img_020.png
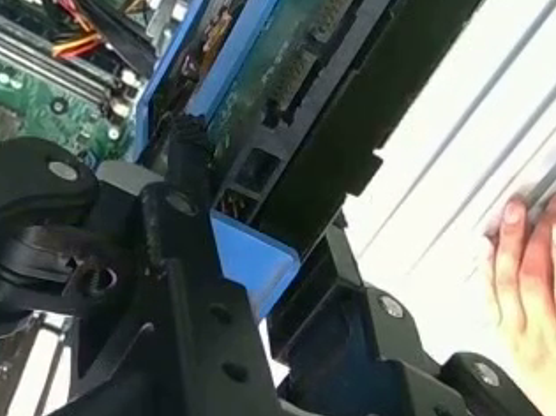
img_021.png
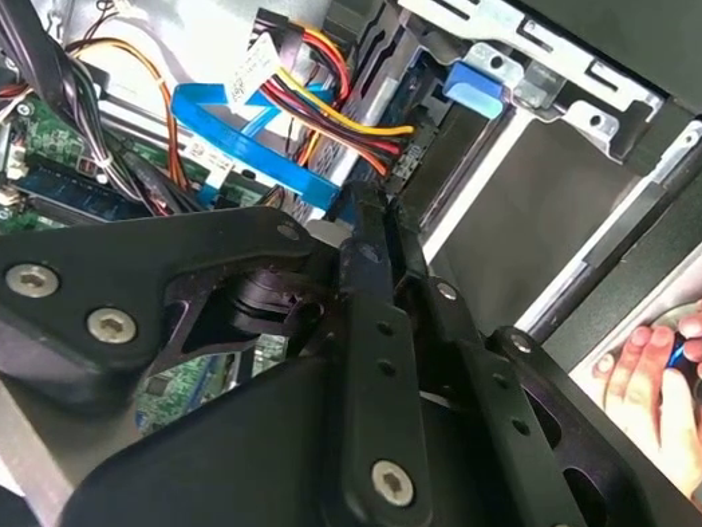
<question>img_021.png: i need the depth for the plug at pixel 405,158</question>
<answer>153 mm</answer>
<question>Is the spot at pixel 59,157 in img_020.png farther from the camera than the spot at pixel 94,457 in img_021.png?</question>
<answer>yes</answer>
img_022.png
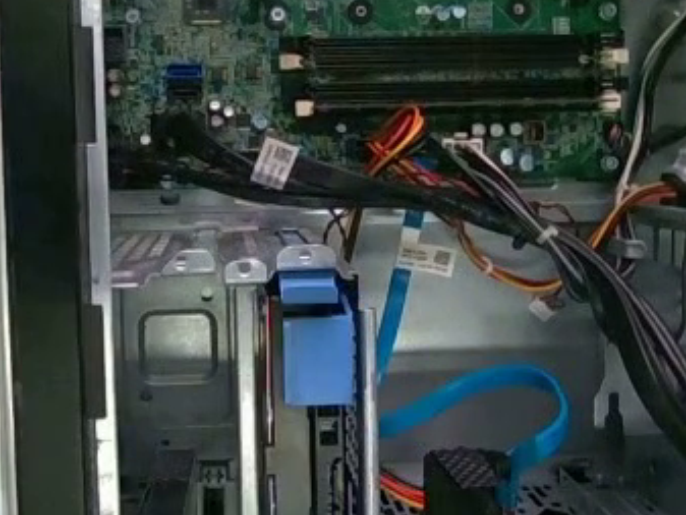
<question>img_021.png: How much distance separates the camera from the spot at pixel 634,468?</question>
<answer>93 mm</answer>
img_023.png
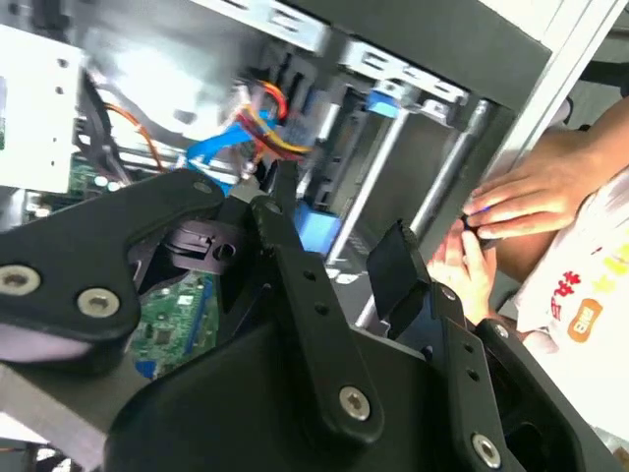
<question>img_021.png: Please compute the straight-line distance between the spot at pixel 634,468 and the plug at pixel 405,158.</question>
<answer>95 mm</answer>
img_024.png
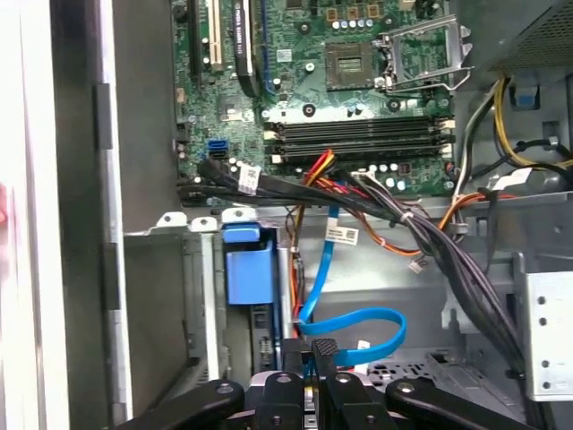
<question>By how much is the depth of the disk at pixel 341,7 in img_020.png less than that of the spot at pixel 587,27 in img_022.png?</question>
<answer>269 mm</answer>
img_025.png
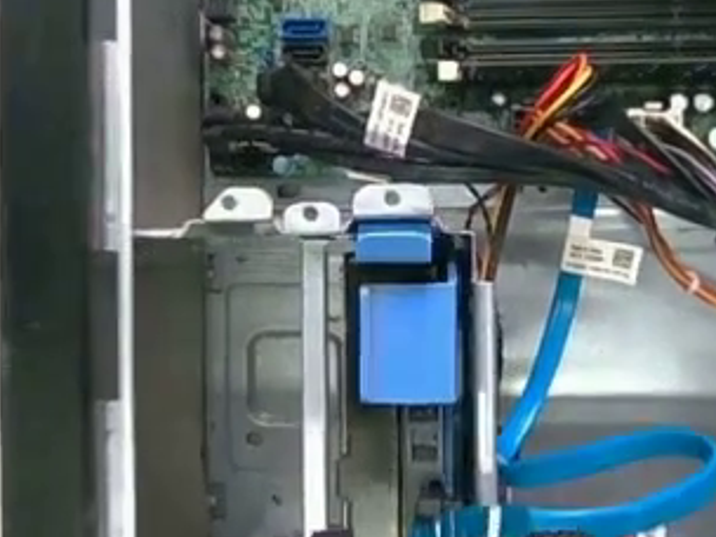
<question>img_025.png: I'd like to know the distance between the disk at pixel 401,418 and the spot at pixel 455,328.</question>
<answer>24 mm</answer>
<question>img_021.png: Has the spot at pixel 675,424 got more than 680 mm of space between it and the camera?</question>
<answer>no</answer>
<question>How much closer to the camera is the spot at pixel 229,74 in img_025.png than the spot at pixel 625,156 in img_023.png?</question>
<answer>152 mm</answer>
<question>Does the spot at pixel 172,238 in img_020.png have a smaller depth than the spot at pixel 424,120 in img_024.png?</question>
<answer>yes</answer>
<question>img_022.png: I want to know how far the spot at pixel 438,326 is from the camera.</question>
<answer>411 mm</answer>
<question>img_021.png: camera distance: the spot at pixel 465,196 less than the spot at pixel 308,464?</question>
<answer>no</answer>
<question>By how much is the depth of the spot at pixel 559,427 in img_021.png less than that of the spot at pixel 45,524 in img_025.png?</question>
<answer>90 mm</answer>
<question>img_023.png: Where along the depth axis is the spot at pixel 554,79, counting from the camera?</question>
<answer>459 mm</answer>
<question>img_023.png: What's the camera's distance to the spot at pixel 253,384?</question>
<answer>66 mm</answer>
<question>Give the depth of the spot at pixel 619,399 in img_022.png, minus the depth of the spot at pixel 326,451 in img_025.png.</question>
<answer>155 mm</answer>
